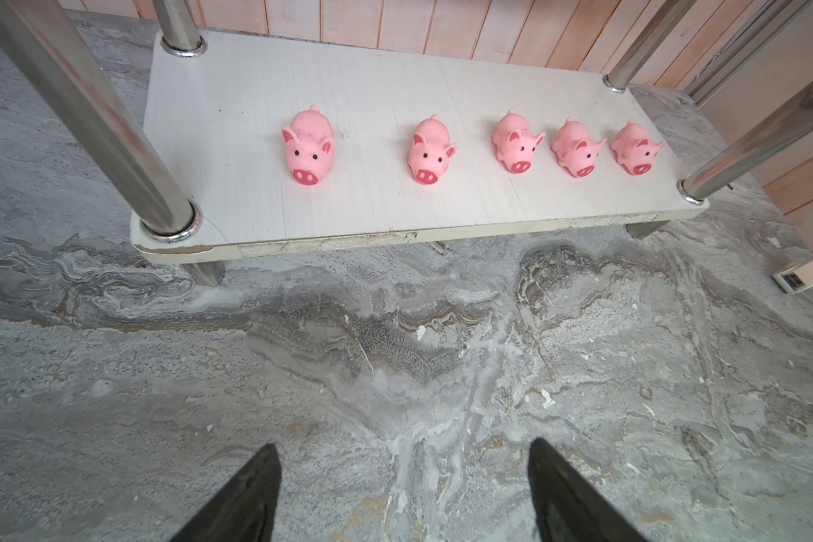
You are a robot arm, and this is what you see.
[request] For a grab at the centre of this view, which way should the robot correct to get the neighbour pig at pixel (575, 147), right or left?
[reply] right
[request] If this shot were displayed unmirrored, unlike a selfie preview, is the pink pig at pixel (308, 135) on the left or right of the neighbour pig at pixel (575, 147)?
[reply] left
